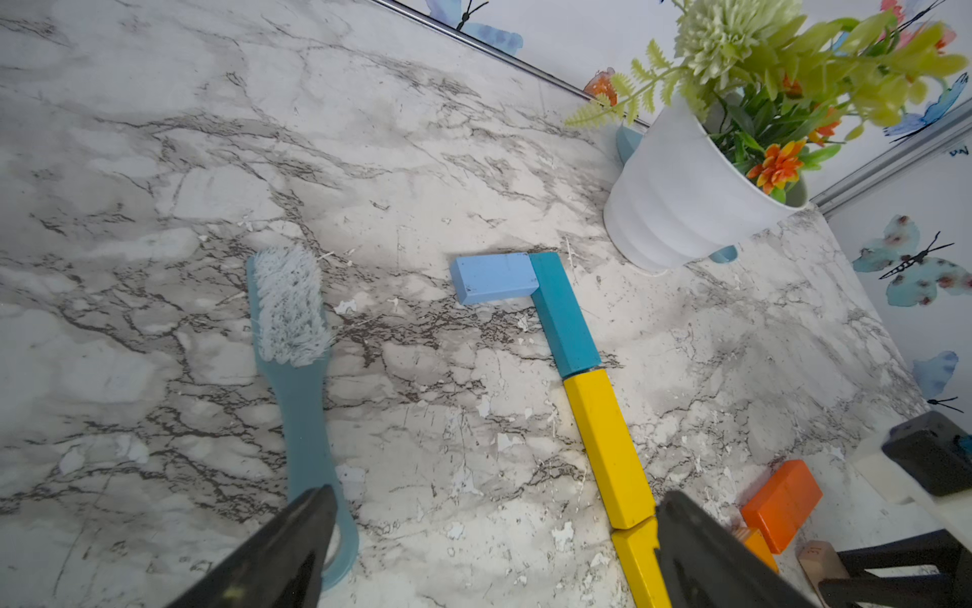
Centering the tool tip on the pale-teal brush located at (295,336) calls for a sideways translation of 10.1 centimetres to the left.
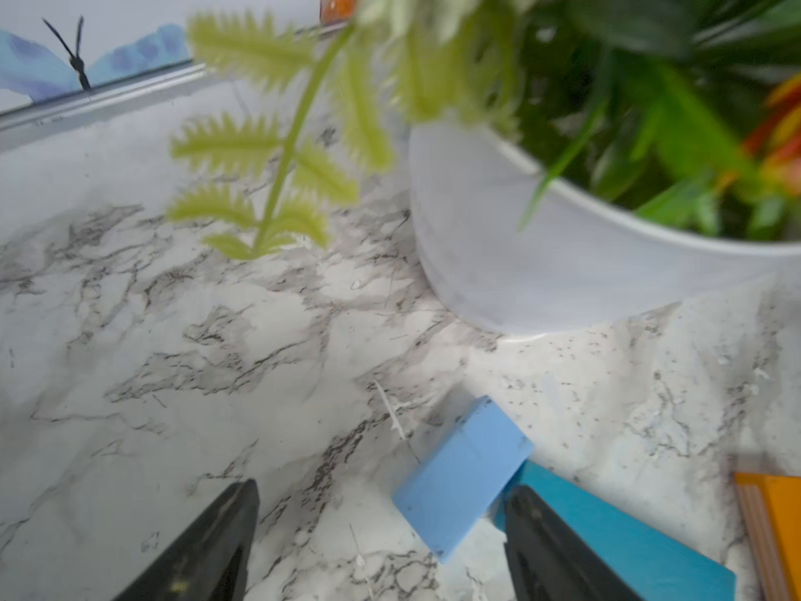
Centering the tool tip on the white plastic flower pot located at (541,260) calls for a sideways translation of 4.3 centimetres to the right.
